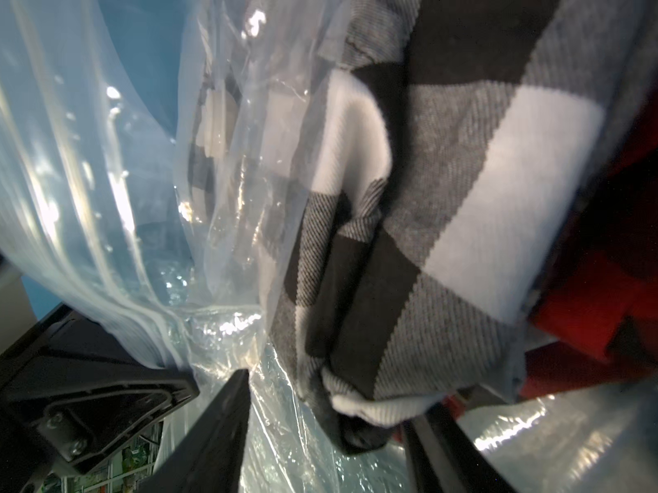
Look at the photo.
the spot at (23, 386) z distance from camera ... 11.9 centimetres
the spot at (439, 458) z distance from camera ... 6.5 centimetres
the spot at (55, 421) z distance from camera ... 13.0 centimetres
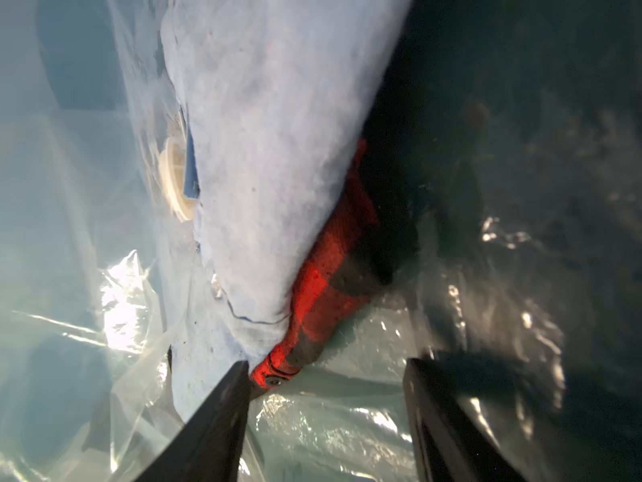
the folded light blue shirt @ (270, 167) z distance from camera ... 7.6 centimetres
the spot at (340, 368) z distance from camera ... 12.8 centimetres
the spot at (498, 174) z distance from camera ... 6.6 centimetres
